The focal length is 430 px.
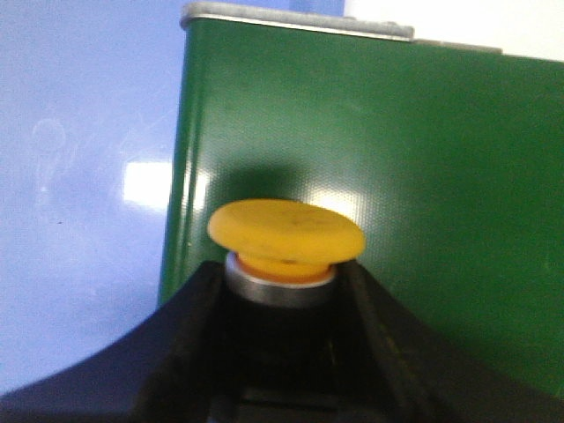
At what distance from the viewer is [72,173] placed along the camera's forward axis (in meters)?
0.214

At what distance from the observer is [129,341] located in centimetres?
7.7

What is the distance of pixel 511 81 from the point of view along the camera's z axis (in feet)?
0.495

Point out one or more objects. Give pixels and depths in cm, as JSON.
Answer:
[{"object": "button", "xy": [286, 231], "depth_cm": 11.0}, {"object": "green belt", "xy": [423, 176], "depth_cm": 15.0}]

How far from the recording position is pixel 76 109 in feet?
0.704

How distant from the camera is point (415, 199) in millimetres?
150

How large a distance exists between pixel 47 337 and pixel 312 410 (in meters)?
0.161

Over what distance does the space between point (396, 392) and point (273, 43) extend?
117 mm

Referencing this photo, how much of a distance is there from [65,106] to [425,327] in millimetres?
198

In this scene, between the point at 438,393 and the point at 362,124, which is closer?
the point at 438,393

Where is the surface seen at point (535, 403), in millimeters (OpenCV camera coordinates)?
(36, 30, 62)

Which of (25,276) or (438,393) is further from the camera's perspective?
(25,276)

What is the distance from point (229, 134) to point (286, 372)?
78 mm

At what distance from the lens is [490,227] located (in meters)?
0.151

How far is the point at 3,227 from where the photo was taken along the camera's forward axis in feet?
0.699

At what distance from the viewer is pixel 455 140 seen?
15.0cm

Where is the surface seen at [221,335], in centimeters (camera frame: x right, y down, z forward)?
(-1.6, 3.8, 11.4)

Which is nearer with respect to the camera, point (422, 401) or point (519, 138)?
point (422, 401)
